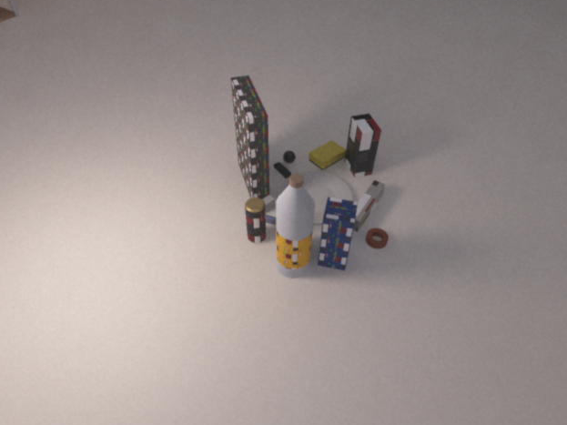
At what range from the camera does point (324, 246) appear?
1049 millimetres

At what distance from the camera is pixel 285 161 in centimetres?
138.0

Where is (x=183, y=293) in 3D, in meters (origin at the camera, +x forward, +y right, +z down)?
(1.053, -0.251, 0.203)

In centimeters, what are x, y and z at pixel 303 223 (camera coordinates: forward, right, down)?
(93.4, 4.5, 2.4)

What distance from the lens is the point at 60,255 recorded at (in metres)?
1.131

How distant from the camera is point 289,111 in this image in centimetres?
160.5

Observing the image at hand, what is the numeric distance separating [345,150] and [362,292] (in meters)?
0.529

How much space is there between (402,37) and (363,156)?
1.070 m

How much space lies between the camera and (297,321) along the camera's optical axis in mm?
1002

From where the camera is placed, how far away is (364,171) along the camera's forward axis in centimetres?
134.2

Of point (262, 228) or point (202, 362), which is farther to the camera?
point (262, 228)

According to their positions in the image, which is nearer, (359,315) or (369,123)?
(359,315)

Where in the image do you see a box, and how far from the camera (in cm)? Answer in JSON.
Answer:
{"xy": [362, 145], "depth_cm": 125.6}

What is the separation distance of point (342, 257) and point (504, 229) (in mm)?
511

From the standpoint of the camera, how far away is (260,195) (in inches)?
48.66

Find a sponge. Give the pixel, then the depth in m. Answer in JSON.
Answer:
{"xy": [327, 155], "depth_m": 1.373}

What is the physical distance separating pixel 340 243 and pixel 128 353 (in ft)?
1.811

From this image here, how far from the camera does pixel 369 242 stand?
45.29 inches

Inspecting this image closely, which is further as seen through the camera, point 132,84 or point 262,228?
point 132,84
